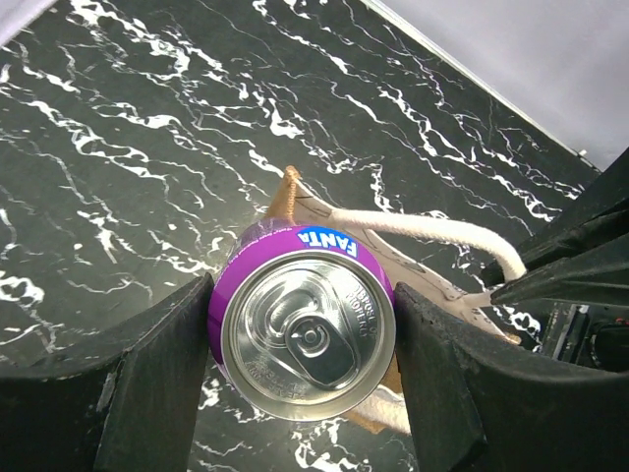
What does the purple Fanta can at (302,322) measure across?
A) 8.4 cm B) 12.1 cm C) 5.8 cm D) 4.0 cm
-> C
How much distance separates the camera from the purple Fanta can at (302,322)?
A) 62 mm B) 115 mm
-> B
